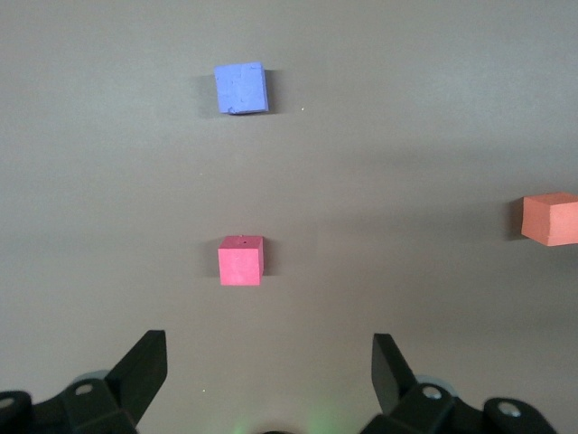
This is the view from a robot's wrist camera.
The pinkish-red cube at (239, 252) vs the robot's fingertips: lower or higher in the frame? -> Higher.
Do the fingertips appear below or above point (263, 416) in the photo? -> Above.
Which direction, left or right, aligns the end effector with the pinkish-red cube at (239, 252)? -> Left.
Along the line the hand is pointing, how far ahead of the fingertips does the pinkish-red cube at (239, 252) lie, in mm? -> ~350 mm.
